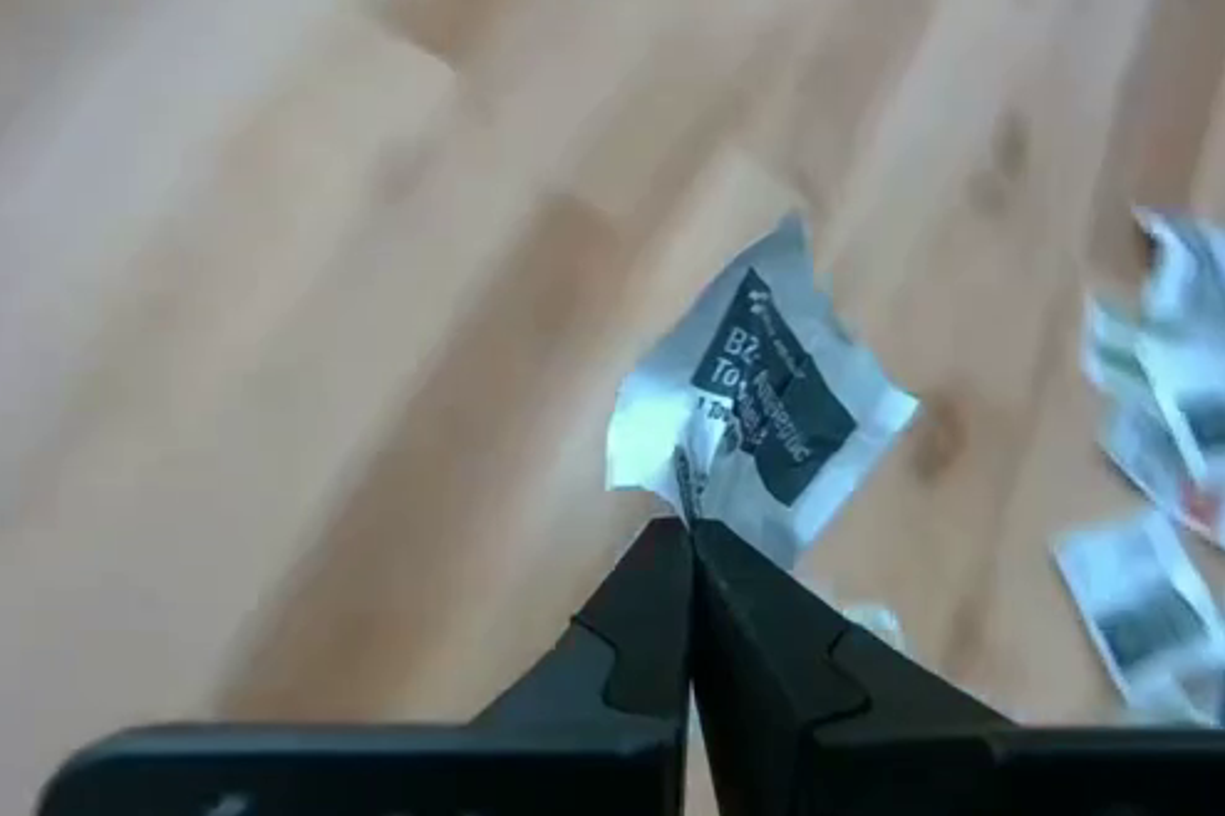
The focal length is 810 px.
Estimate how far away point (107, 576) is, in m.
0.192
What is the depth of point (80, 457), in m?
0.197
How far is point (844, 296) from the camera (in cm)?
26.6
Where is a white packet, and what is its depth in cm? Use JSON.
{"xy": [1136, 584], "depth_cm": 26.2}
